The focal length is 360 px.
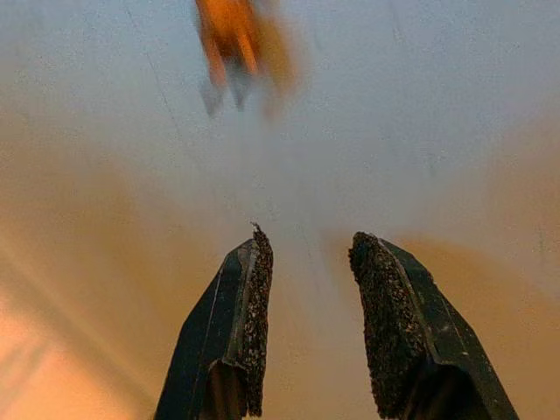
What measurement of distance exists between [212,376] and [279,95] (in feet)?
0.286

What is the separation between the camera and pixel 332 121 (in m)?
0.117

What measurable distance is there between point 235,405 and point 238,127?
9.3 centimetres

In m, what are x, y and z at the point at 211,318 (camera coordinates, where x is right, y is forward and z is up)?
(-0.015, 0.077, -0.024)

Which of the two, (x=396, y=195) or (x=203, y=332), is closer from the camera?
(x=203, y=332)

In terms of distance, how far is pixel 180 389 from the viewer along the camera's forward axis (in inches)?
2.60

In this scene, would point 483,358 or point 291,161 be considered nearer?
point 483,358

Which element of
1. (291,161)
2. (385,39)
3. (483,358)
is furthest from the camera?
(291,161)

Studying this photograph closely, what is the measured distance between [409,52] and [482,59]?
0.018 metres

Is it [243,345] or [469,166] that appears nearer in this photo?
[243,345]

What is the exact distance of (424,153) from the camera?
0.354 ft

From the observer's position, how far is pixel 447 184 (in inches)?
4.28

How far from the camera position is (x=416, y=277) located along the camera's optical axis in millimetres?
83

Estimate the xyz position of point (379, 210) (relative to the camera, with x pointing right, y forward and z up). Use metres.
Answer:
(0.035, 0.126, -0.002)

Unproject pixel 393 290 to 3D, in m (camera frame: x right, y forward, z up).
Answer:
(0.026, 0.082, -0.019)

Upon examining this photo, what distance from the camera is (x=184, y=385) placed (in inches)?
2.63

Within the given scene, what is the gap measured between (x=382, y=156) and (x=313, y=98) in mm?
29

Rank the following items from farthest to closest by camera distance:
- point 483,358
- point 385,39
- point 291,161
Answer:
1. point 291,161
2. point 385,39
3. point 483,358

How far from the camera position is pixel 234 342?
0.071 metres

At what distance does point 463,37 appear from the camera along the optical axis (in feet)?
0.294

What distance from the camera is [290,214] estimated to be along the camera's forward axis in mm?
146

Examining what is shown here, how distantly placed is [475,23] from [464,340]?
7.5 centimetres
